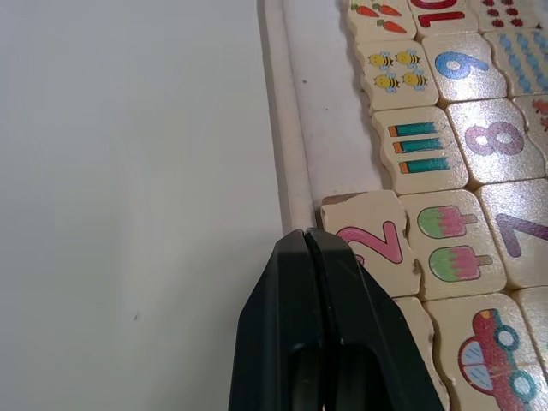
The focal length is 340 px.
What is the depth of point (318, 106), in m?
0.136
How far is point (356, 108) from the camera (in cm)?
13.4
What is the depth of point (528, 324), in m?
0.100
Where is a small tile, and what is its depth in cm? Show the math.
Location: (515, 205)
Edge pixels: (511, 182), (524, 287)
Size in the image = sqrt((524 - 511)^2 + (287 - 182)^2) = 106 px
Actual size ≈ 3.6 cm
Depth = focal length * actual size / size in the image = 340 * 3.6 / 106 = 11.5 cm
